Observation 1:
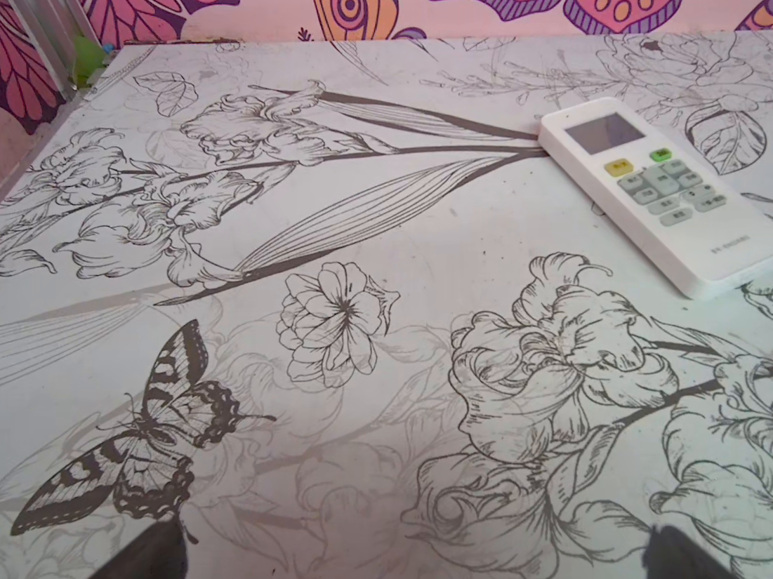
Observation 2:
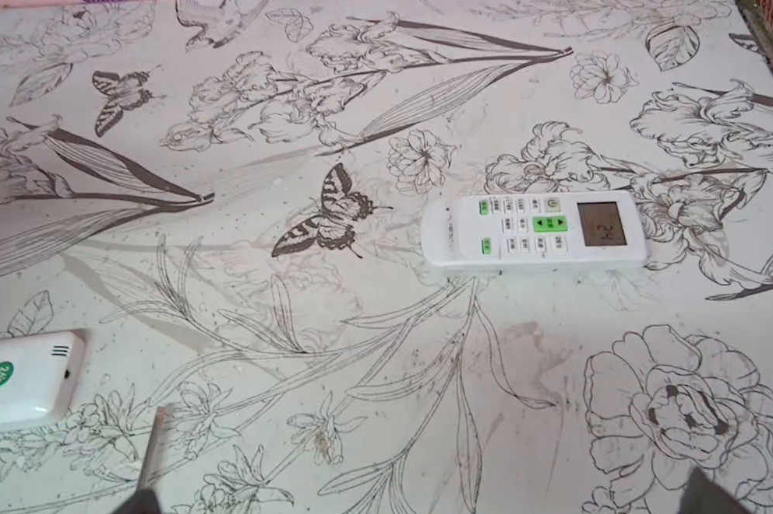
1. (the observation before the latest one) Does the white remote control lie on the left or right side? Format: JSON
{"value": "right"}
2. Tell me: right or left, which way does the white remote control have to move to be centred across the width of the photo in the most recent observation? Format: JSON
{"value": "left"}
